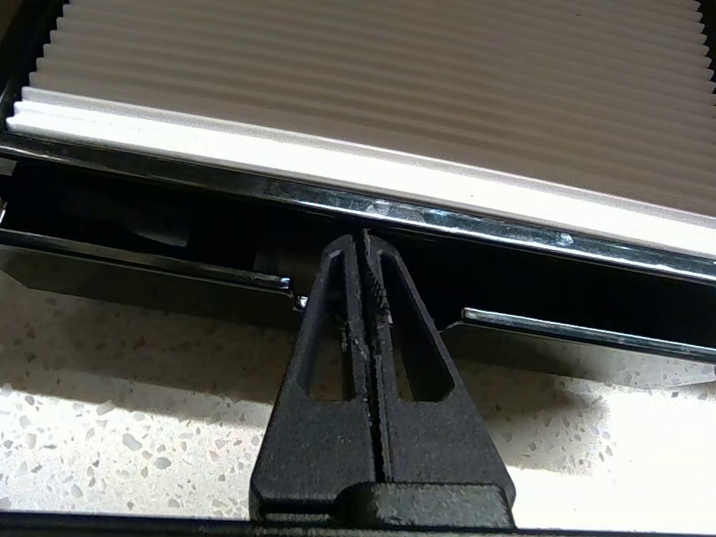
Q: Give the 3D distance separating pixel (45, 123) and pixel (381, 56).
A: 8.9 centimetres
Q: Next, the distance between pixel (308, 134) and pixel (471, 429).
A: 8.0 centimetres
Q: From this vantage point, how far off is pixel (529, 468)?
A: 17.1 centimetres
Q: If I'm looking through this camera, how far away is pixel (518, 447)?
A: 17.3 centimetres
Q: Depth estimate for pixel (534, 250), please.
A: 12.4 centimetres
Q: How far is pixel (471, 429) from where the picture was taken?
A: 8.1 centimetres
